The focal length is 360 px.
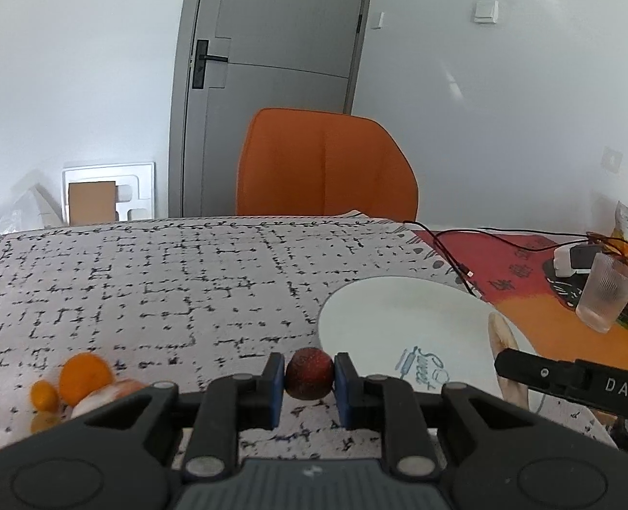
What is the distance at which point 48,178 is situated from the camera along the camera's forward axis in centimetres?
134.0

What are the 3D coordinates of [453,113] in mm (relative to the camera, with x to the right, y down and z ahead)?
(472, -489, 1100)

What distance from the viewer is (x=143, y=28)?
48.04 inches

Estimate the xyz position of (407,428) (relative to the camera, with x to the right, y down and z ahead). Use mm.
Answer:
(21, 38, 72)

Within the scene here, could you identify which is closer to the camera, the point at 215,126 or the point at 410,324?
the point at 410,324

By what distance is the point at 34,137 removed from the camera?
1.23 metres

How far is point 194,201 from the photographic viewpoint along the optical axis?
5.525 feet

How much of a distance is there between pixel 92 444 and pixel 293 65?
1767 millimetres

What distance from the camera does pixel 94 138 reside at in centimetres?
136.4

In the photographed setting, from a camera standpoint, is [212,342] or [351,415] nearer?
[351,415]

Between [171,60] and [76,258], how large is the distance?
4.427 ft

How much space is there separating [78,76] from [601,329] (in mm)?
1913

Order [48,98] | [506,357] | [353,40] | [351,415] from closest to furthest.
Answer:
[351,415], [506,357], [48,98], [353,40]

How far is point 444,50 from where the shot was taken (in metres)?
1.09

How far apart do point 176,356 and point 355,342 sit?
0.494ft

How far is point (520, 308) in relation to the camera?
43.9cm

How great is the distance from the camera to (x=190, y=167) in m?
1.60

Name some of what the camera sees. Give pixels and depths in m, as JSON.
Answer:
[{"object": "orange upholstered chair", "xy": [326, 163], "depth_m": 0.857}, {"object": "patterned cloth", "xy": [169, 291], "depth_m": 0.341}]
